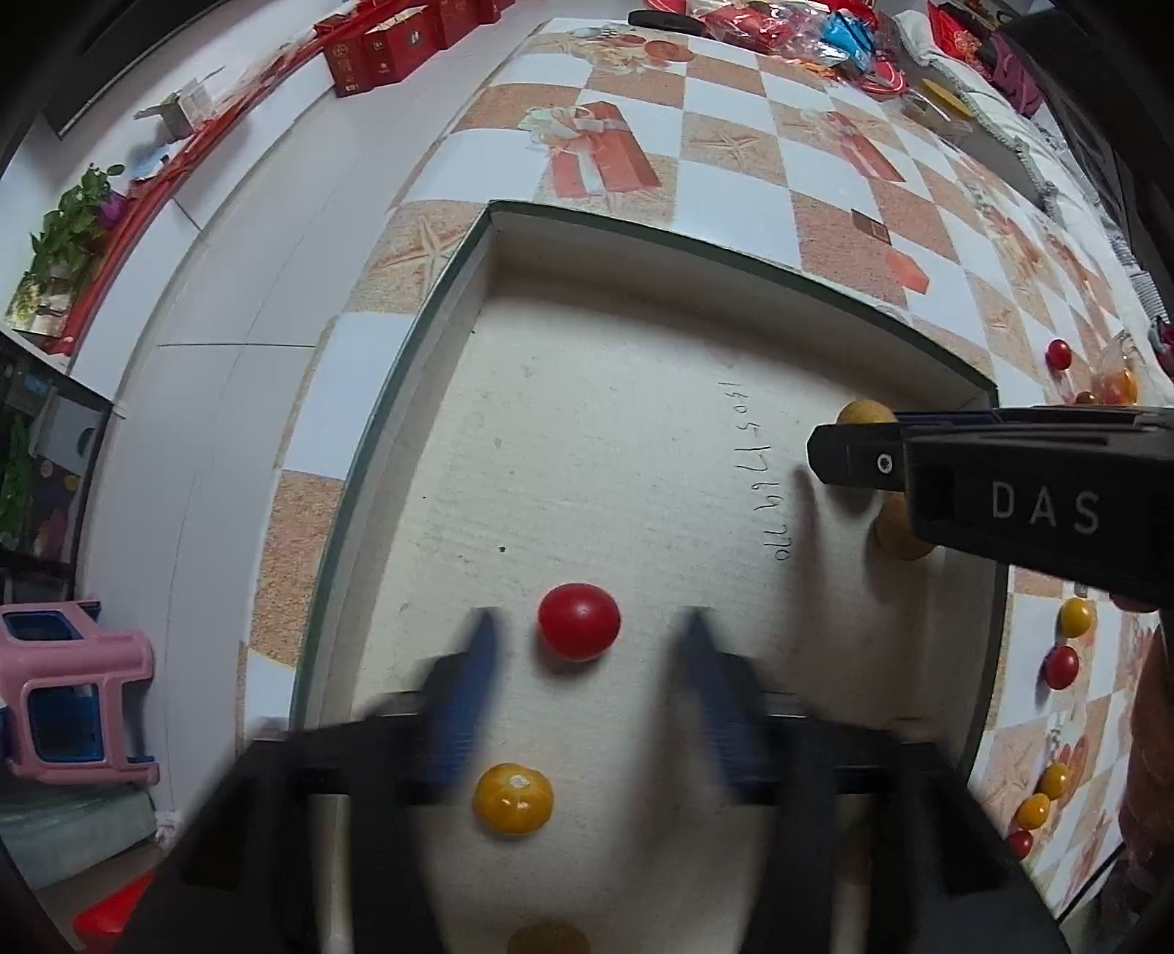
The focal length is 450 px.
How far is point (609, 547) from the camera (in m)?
0.132
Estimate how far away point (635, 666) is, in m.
0.125
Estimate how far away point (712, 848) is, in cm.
11.2
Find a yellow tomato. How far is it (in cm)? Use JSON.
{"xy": [515, 796], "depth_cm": 9.9}
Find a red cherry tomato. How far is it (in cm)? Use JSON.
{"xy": [577, 614], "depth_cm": 11.0}
